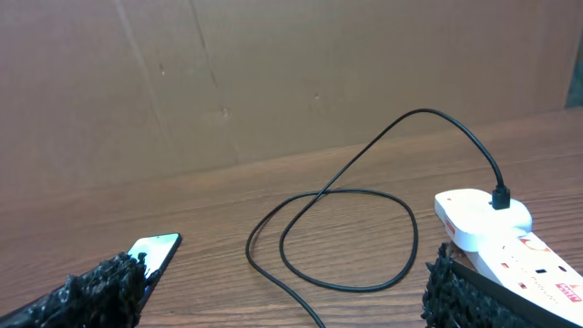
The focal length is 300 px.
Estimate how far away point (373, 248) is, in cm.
34.9
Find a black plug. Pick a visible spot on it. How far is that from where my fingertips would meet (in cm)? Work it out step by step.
Where the fingertips would meet: at (288, 271), depth ≈ 9.5 cm
Black plug: at (501, 194), depth ≈ 27.4 cm
Ahead = object depth - fingertip depth = 27.4 - 9.5 = 17.9 cm
Right of the fingertips ≈ 19.9 cm
Down from the fingertips ≈ -0.5 cm
Total distance = √(ahead² + right² + down²) = √(17.9² + 19.9² + (-0.5)²) = 26.8 cm
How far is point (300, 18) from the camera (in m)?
0.53
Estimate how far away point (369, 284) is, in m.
0.30
